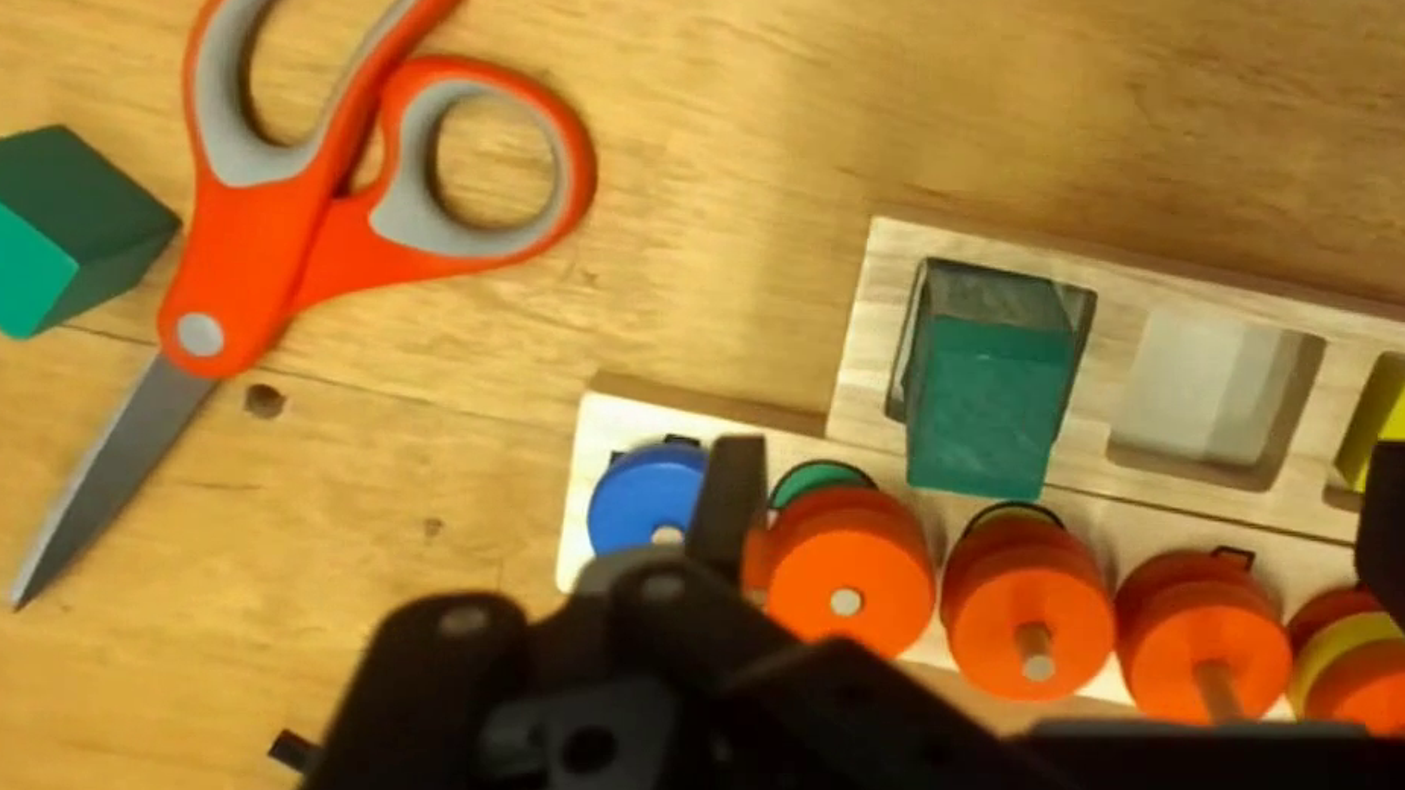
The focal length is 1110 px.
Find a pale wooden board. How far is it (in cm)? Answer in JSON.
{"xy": [1117, 362], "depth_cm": 23.7}
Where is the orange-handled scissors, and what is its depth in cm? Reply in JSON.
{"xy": [249, 246], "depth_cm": 23.6}
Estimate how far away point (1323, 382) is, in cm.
23.6
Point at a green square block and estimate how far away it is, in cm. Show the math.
Position in the image: (988, 406)
Endpoints: (958, 492), (1010, 272)
Size in the image = √((1010 − 958)² + (492 − 272)²) = 226 px
True size ≈ 4.5 cm
Depth = focal length × true size ÷ size in the image = 1110 × 4.5 ÷ 226 = 22.1 cm
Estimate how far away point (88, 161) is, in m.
0.24
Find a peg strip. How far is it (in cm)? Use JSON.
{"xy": [597, 429], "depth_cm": 24.6}
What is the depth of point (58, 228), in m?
0.22
